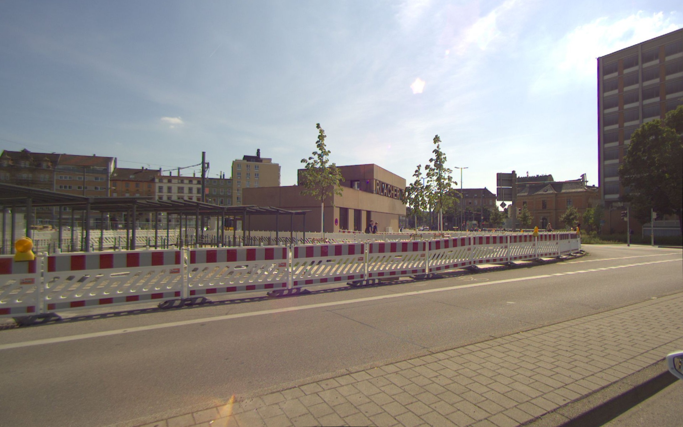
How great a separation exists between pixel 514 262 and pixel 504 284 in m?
5.31

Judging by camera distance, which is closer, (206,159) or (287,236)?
(287,236)

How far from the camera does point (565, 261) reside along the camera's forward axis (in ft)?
44.1

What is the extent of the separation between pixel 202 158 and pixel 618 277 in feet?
87.8

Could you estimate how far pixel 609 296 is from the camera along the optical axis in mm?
6642

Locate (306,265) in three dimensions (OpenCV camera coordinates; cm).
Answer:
(-132, 167, 1226)

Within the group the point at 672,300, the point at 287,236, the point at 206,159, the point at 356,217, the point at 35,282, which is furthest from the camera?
the point at 356,217

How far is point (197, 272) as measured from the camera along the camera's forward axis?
1039cm

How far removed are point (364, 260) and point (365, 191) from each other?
2049cm

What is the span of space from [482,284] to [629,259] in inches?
375

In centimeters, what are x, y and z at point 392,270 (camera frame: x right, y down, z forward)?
(135, 146, 970)

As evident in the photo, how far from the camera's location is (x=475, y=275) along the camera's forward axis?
10003 millimetres

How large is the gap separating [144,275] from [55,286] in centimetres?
300

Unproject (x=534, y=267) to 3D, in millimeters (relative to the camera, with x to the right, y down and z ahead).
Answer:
(6307, 1648, 11599)

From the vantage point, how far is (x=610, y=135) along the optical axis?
75.8m

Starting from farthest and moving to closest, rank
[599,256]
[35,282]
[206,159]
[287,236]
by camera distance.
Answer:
[206,159] → [287,236] → [599,256] → [35,282]

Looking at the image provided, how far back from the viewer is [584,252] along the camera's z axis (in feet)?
59.9

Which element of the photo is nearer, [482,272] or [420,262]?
[482,272]

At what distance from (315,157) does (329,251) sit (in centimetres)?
767

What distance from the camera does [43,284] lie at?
8298 mm

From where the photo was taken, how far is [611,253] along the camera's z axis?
16903 millimetres

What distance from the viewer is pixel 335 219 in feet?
91.1

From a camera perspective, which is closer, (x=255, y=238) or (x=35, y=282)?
(x=35, y=282)
